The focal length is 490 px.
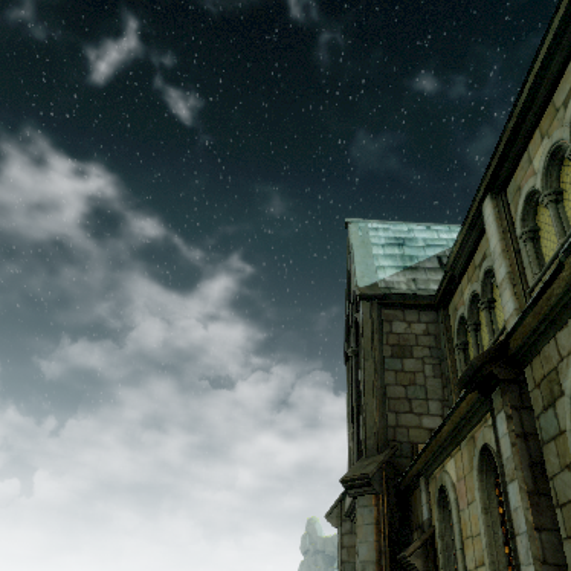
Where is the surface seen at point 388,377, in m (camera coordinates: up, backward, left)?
(-2.67, -13.47, -2.88)

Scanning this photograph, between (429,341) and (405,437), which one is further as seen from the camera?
(429,341)

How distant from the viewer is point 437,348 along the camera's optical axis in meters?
14.0

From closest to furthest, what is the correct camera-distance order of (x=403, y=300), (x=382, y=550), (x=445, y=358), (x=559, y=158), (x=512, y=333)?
1. (x=512, y=333)
2. (x=559, y=158)
3. (x=382, y=550)
4. (x=445, y=358)
5. (x=403, y=300)

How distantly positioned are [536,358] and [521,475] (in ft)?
4.59

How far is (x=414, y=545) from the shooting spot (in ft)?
29.5

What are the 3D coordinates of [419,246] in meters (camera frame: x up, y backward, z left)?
(1.24, -17.99, -4.80)

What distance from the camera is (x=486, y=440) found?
7.00 meters

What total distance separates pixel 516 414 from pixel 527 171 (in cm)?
592

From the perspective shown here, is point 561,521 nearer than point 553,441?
Yes

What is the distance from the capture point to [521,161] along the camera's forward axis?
10276 mm

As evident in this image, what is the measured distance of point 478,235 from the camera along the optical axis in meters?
12.0

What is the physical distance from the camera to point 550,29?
8.79 metres

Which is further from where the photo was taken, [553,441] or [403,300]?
[403,300]

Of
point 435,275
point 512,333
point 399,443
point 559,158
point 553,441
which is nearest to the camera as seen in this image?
point 553,441

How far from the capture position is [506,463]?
18.7 feet

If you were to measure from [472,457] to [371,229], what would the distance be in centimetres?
1237

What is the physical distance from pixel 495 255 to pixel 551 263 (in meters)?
1.94

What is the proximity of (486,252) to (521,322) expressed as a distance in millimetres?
6257

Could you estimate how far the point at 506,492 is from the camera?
5.58 meters

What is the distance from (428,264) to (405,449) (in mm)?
6998

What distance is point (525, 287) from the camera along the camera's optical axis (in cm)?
929

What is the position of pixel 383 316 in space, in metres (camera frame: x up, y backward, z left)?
(-1.05, -14.74, -2.96)
